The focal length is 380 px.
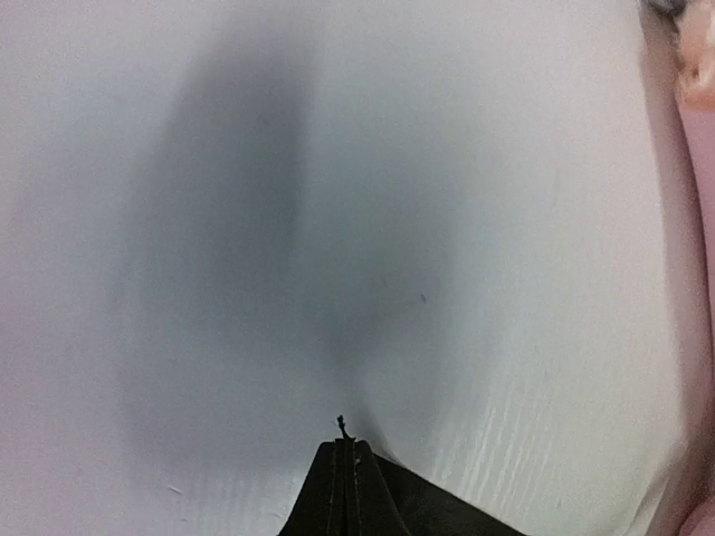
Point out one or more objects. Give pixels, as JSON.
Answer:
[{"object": "frayed thread", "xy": [341, 424]}]

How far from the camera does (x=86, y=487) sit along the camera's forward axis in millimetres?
99

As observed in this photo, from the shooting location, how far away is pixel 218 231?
0.354 ft

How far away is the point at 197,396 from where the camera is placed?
0.106 metres

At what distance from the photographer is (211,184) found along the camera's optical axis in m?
0.108

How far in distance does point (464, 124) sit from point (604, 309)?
0.090 m

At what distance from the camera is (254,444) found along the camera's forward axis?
108 mm

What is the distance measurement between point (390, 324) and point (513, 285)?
0.045m

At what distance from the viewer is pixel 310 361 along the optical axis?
0.363 feet

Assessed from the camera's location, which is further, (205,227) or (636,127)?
(636,127)

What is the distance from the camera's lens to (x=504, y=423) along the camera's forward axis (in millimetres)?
119

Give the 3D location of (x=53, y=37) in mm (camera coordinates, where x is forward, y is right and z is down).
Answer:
(100, -116, -88)

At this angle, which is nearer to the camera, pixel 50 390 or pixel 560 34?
pixel 50 390

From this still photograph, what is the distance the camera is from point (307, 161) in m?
0.112

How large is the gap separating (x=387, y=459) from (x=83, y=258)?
11.8 cm

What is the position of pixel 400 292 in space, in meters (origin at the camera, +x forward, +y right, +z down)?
(0.115, 0.016, 0.009)

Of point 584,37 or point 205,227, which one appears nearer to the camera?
point 205,227

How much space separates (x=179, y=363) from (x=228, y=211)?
0.160 feet
